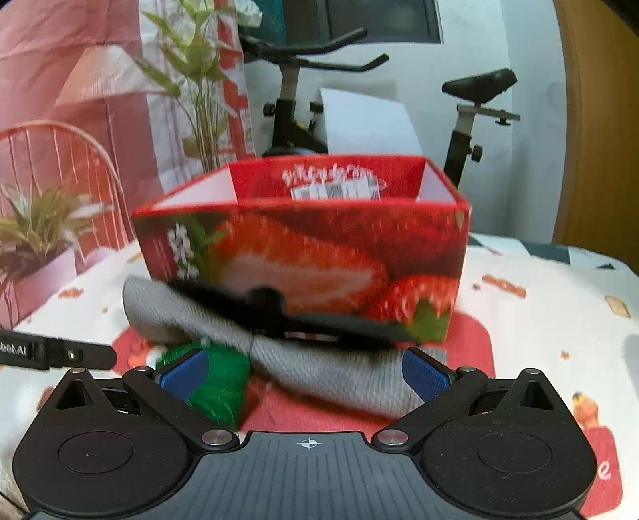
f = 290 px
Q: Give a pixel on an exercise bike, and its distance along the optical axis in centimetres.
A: [284, 115], 90 centimetres
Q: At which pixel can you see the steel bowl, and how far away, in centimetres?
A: The camera can't see the steel bowl from here.
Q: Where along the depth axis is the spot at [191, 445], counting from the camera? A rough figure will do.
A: Approx. 5 centimetres.
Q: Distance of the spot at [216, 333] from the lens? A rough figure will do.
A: Approx. 22 centimetres.
